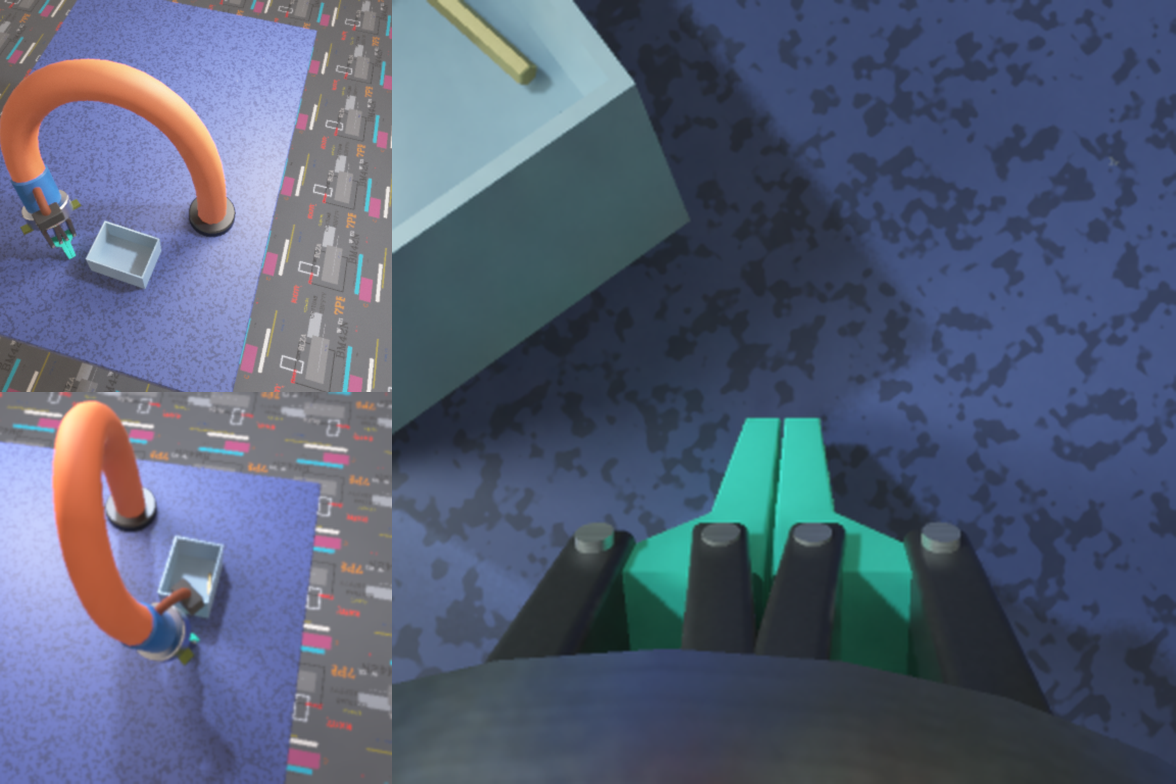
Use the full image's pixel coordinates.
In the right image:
distance from camera to point (718, 68): 148 mm.
point (905, 168) depth from viewpoint: 147 mm.
estimated depth of point (1000, 420): 142 mm.
point (1098, 491) depth estimate: 141 mm.
point (1098, 491) to point (718, 68) straight line: 106 mm.
